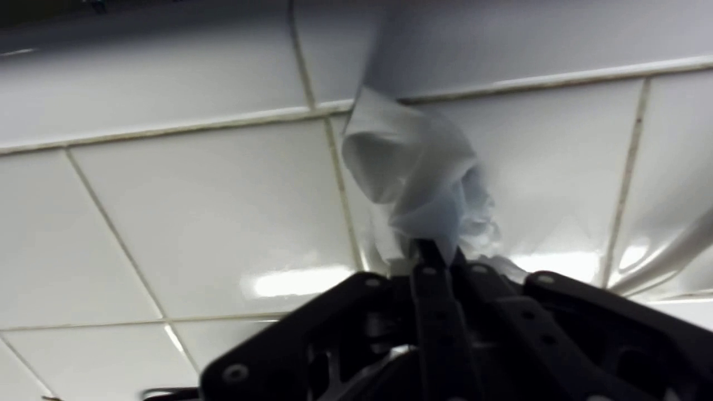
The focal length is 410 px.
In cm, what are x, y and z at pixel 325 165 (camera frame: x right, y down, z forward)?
(-1.4, -1.5, 16.4)

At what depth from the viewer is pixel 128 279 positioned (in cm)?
20.8

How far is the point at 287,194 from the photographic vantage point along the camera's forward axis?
17.3 cm

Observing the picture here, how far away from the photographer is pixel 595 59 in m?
0.13

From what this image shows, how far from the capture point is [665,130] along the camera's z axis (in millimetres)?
146

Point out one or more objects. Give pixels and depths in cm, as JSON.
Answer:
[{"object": "crumpled white sheet", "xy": [415, 162], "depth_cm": 14.7}]

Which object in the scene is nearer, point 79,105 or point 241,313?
point 79,105

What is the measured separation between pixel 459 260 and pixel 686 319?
0.14 meters

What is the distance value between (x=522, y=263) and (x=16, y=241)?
0.790 ft

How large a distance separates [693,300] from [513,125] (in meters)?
0.12

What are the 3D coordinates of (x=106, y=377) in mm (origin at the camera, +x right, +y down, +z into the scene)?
(-160, 110, 258)

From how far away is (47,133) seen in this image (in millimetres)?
164

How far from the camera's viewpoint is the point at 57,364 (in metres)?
0.26

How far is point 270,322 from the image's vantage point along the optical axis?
217 mm

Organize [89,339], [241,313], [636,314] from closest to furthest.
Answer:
[636,314] → [241,313] → [89,339]

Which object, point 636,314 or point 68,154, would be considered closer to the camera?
point 636,314

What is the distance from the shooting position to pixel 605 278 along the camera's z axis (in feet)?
0.60

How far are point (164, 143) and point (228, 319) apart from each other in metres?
0.10
